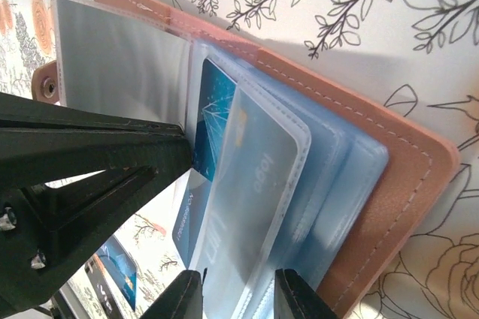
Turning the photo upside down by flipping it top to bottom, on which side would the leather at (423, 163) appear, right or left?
right
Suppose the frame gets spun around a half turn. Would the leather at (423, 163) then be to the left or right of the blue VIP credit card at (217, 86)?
left
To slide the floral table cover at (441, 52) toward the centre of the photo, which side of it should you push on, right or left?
right
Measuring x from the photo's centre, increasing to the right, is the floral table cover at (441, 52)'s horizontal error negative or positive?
positive
